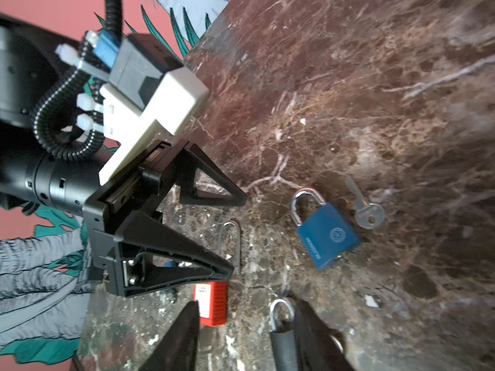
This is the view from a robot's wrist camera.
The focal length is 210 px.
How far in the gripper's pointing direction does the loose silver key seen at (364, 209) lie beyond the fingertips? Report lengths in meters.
0.069
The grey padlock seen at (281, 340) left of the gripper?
nope
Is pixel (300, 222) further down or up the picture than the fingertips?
up
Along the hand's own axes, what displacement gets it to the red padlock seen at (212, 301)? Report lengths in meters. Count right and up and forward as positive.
(-0.032, -0.107, +0.086)
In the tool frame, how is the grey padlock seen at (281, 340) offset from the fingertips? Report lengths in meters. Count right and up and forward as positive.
(+0.030, -0.084, +0.035)
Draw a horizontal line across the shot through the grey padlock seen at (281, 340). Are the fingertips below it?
nope
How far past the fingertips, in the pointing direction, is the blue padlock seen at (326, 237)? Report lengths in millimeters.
63
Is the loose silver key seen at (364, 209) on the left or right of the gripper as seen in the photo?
right
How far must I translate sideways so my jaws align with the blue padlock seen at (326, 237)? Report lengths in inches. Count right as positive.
+2.5
